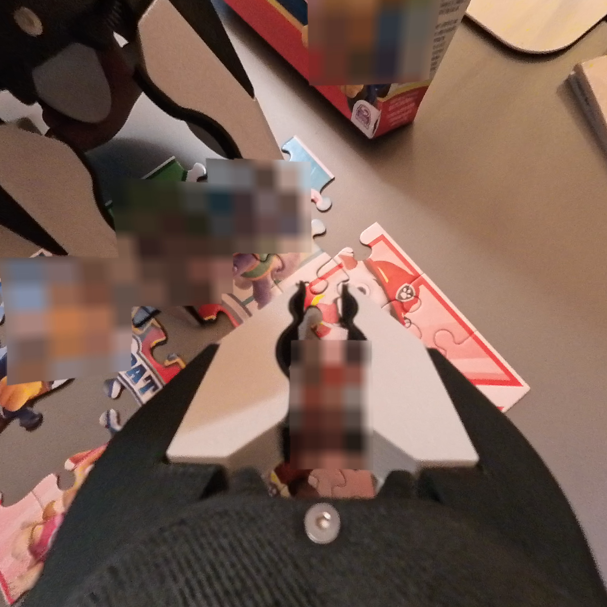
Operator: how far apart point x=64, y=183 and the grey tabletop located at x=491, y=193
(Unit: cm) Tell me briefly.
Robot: Approximately 20.0 cm.
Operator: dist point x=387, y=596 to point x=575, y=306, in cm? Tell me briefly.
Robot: Around 17.4 cm, point to point.
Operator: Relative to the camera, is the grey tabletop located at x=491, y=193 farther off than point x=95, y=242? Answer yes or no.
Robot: yes
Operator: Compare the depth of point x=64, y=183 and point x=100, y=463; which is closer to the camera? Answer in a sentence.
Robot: That's point x=100, y=463.
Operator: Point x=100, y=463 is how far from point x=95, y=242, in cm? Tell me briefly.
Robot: approx 9.2 cm
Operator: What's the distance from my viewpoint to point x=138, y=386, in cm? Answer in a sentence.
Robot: Its depth is about 17.1 cm.
